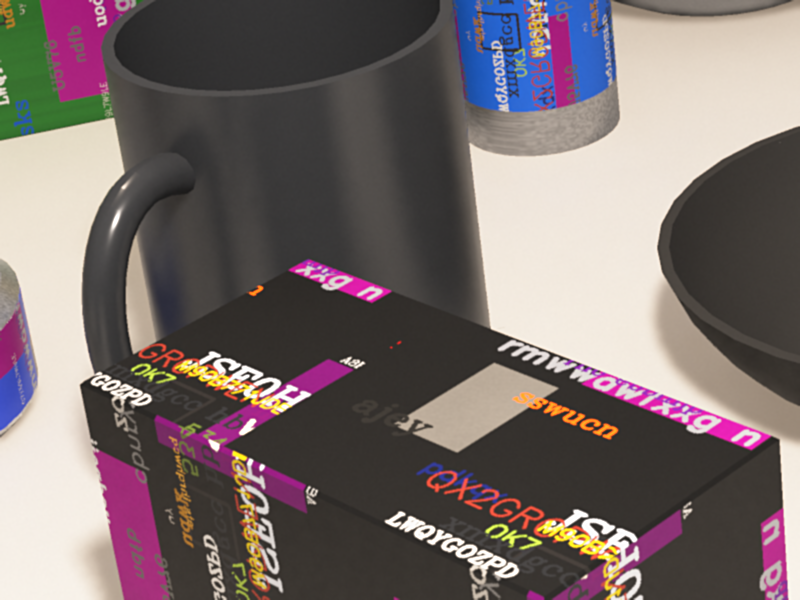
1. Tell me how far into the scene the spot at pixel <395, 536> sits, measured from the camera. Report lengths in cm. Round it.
About 45 centimeters
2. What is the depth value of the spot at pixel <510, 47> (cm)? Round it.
About 75 centimeters
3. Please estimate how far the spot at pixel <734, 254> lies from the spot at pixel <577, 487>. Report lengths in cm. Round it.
About 21 centimeters
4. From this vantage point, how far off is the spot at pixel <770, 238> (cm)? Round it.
About 66 centimeters
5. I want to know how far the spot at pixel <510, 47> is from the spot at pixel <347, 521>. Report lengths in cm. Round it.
About 31 centimeters
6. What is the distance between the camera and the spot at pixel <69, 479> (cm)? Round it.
About 63 centimeters
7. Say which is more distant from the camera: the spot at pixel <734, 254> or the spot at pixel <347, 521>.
The spot at pixel <734, 254>
